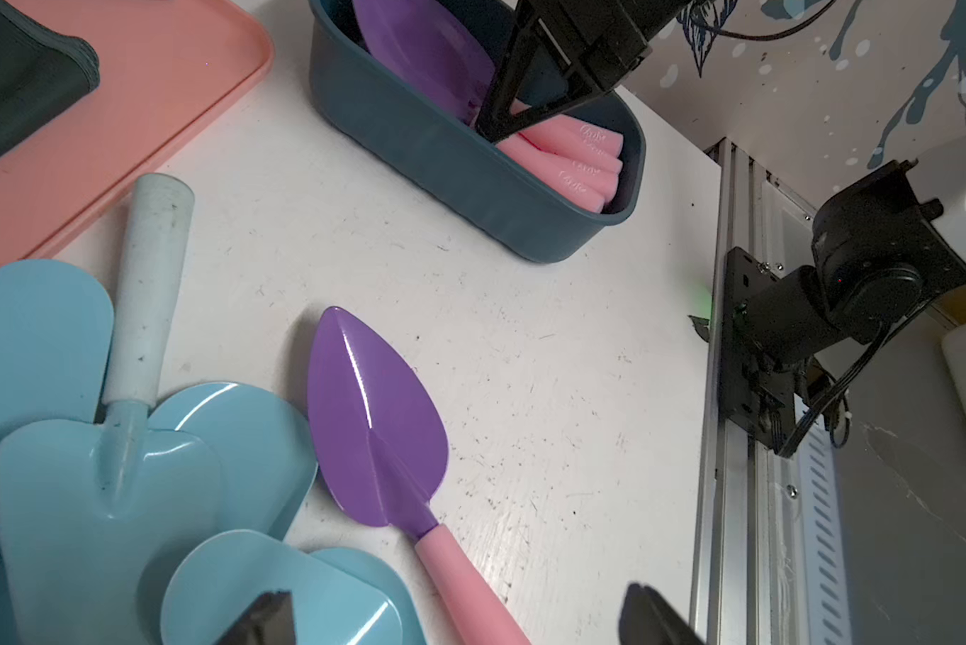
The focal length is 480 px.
Q: How should the gripper move laterally to back off from the blue shovels near (103, 496): to the right or to the left?
A: Right
Q: In the picture, is the blue shovels near (103, 496) further left or further right than the loose purple shovel near (376, 422)?
A: Left
Q: Would the gripper's fingertips be past the blue shovels near (103, 496) after a 3 cm push forward? Answer yes or no.
A: No
